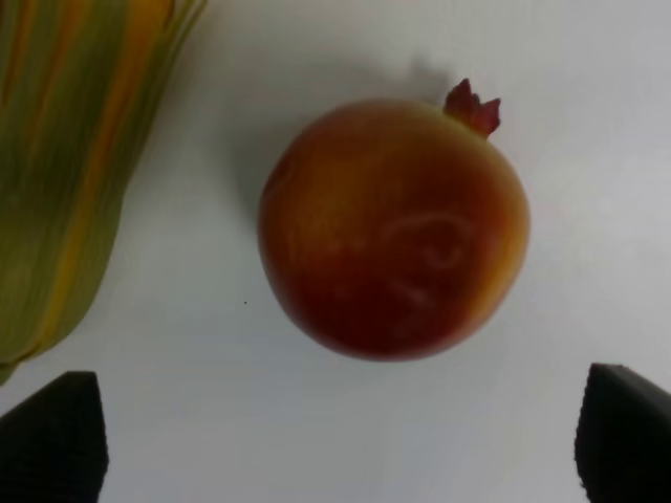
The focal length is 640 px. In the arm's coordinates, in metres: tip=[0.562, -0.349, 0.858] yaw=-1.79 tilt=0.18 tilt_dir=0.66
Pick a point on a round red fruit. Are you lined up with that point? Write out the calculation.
Round red fruit: pixel (393, 227)
Where the gripper would land: (366, 323)
Error right in the picture ≈ 0.006 m
Error up in the picture ≈ 0.025 m
Picture right, in the arm's axes = (cos(yaw), sin(yaw)) = (cos(-1.79), sin(-1.79)) = (-0.217, -0.976)
Picture up, in the arm's axes = (-sin(yaw), cos(yaw)) = (0.976, -0.217)
Move = error right × picture right + error up × picture up = 0.006 × (-0.217, -0.976) + 0.025 × (0.976, -0.217) = (0.023, -0.011) m
Goal = tip + move = (0.562, -0.349) + (0.023, -0.011) = (0.585, -0.360) m
Length of the move = √(0.023² + (-0.011)²) = 0.025 m
Lined up (within 0.02 m)? 0.025 ≥ 0.02, so no
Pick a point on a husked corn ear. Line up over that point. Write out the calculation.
Husked corn ear: pixel (72, 158)
Where the gripper would land: (366, 323)
Error right in the picture ≈ -0.093 m
Error up in the picture ≈ 0.034 m
Picture right, in the arm's axes = (cos(yaw), sin(yaw)) = (cos(-1.79), sin(-1.79)) = (-0.217, -0.976)
Picture up, in the arm's axes = (-sin(yaw), cos(yaw)) = (0.976, -0.217)
Move = error right × picture right + error up × picture up = -0.093 × (-0.217, -0.976) + 0.034 × (0.976, -0.217) = (0.053, 0.083) m
Goal = tip + move = (0.562, -0.349) + (0.053, 0.083) = (0.615, -0.266) m
Length of the move = √(0.053² + 0.083²) = 0.098 m
Lined up before the move (within 0.02 m)? 0.098 ≥ 0.02, so no
